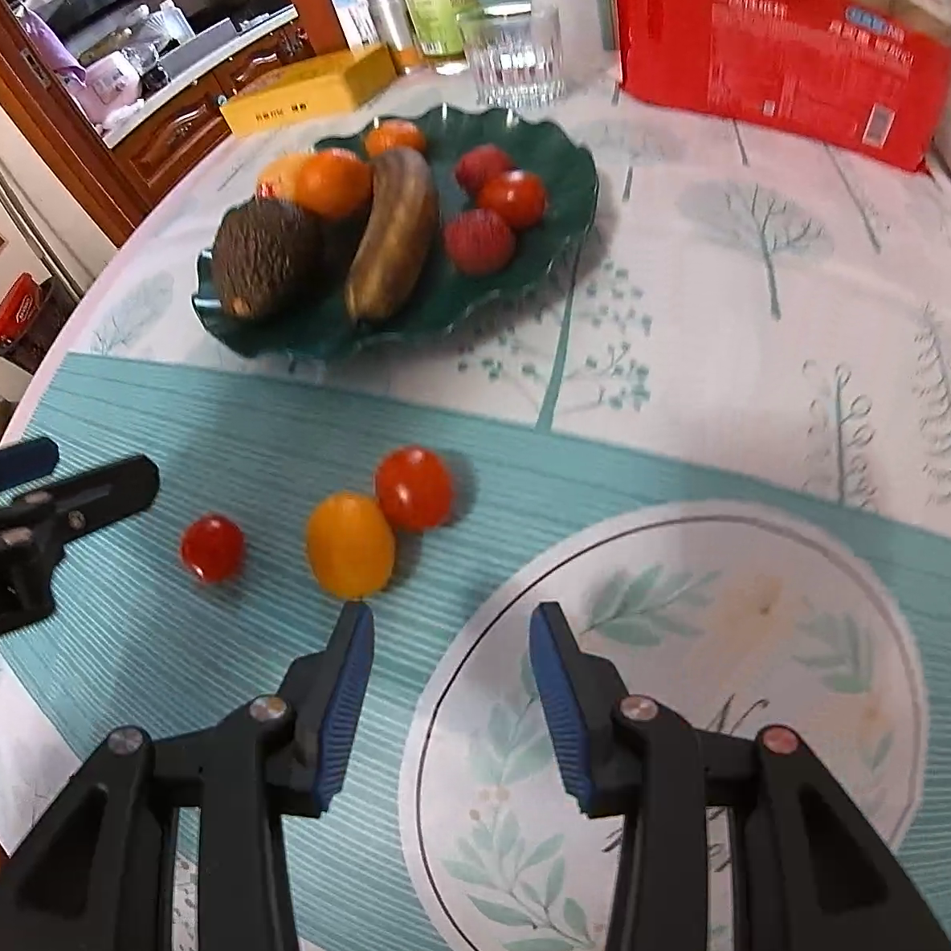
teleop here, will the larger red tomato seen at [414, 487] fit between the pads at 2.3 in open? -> Yes
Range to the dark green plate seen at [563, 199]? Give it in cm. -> 21.9 cm
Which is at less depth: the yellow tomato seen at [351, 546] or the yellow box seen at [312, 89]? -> The yellow tomato
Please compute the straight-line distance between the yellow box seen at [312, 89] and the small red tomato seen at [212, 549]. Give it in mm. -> 456 mm
